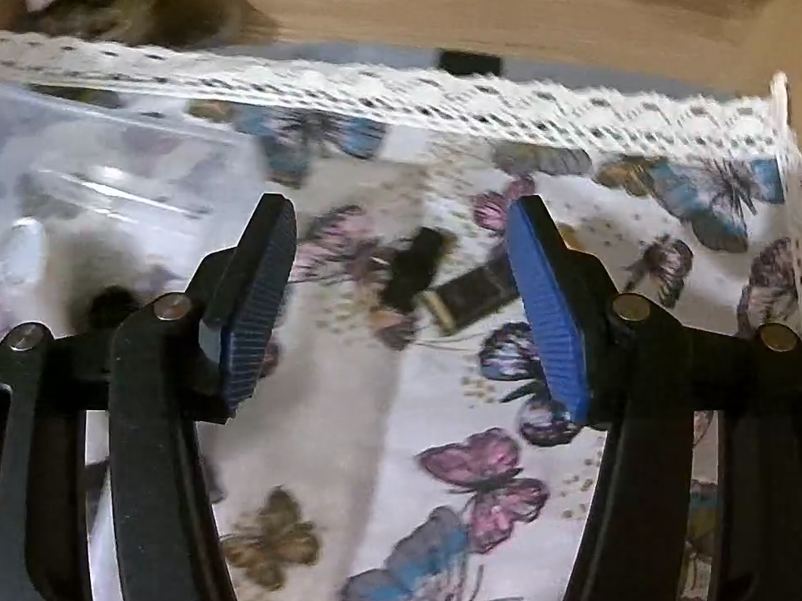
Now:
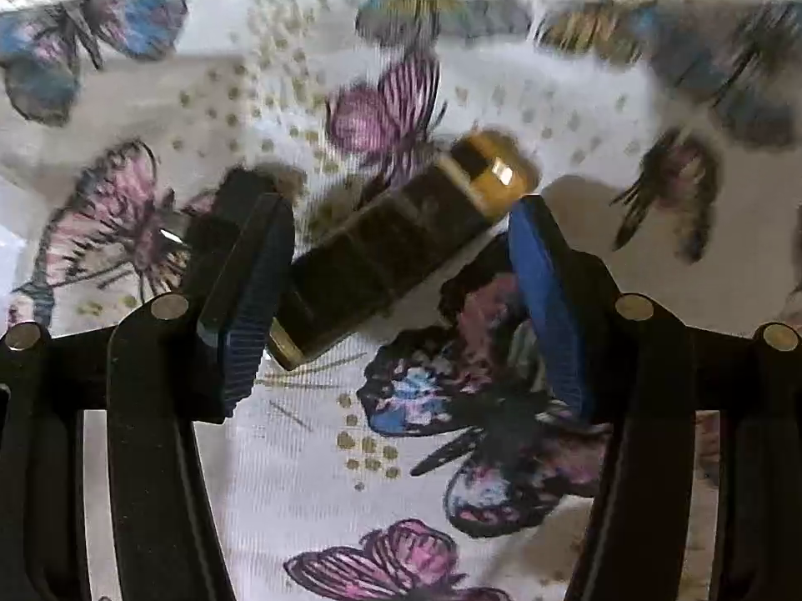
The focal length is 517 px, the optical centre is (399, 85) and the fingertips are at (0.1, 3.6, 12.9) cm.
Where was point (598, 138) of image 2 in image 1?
[620, 235]
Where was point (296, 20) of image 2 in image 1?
[458, 150]
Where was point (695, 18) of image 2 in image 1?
[691, 169]
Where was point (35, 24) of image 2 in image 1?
[280, 120]
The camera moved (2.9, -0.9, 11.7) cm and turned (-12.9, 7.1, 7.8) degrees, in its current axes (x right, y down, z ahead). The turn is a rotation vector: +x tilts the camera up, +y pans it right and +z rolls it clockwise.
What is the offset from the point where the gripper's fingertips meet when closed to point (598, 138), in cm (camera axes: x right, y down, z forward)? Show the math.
In image 1: (620, 235)
Lens distortion: too large to triangulate
Depth ≈ 14.2 cm
Right of the camera ≈ 5.8 cm
Down from the camera ≈ 1.6 cm
Offset = (right, down, depth) - fingertips = (5.8, 1.6, 14.2) - (0.1, 3.6, 12.9) = (5.7, -2.0, 1.3) cm
Would the fingertips close on that exact spot? no
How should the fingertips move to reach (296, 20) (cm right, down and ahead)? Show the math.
In image 1: (458, 150)
Lens distortion: small
With the camera's turn undone = (458, 150) rotated by (12.9, -7.1, -7.8) degrees = (394, 29)
Disparity in x = 394 - 296 = 98 px
Pixels from centre = 394 - 399 = -5 px
Depth = (focal length × move right - pixels from centre × move ahead) / disparity = (517 × 2.9 - (-5) × 11.7) / 98 = (1499.3 - (-58.5)) / 98 = 1557.8 / 98 = 15.9 cm
Right of the camera = (x - centre x) × depth / focal length = (296 - 399) × 15.9 / 517 = -3.2 cm
Down from the camera = (y - centre y) × depth / focal length = (20 - 85) × 15.9 / 517 = -2.0 cm
Offset = (right, down, depth) - fingertips = (-3.2, -2.0, 15.9) - (0.1, 3.6, 12.9) = (-3.3, -5.6, 3.0) cm
Would the fingertips close on that exact spot? no
